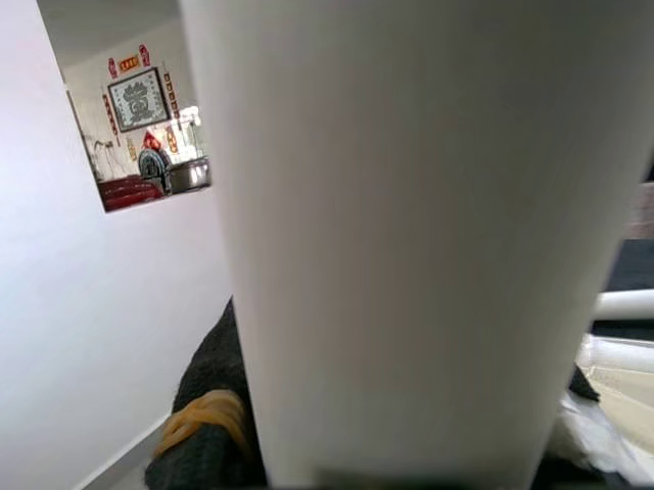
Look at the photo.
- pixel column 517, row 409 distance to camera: 60 mm.
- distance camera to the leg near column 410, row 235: 48 mm.
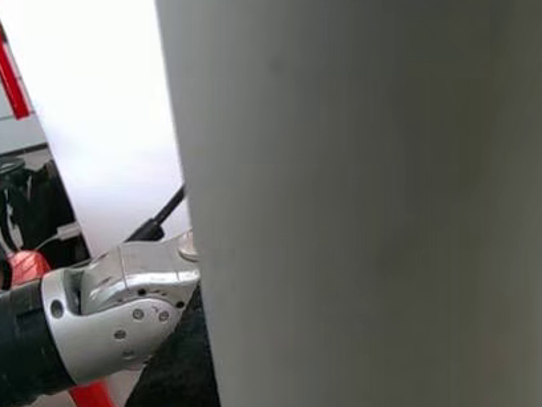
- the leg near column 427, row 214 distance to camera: 47 mm.
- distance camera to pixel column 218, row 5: 49 mm.
